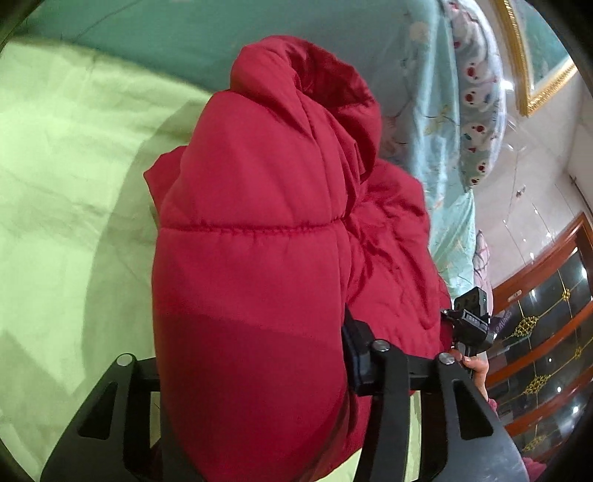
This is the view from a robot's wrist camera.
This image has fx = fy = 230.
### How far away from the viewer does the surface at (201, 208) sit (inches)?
Approximately 2.7 inches.

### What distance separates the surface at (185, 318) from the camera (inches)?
Around 2.4 inches.

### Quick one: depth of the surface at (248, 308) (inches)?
It's about 2.6 inches away.

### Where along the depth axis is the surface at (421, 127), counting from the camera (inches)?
10.2 inches or so.

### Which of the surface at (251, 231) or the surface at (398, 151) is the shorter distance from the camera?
I'd say the surface at (251, 231).

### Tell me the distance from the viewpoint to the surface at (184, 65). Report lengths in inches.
It's about 6.3 inches away.

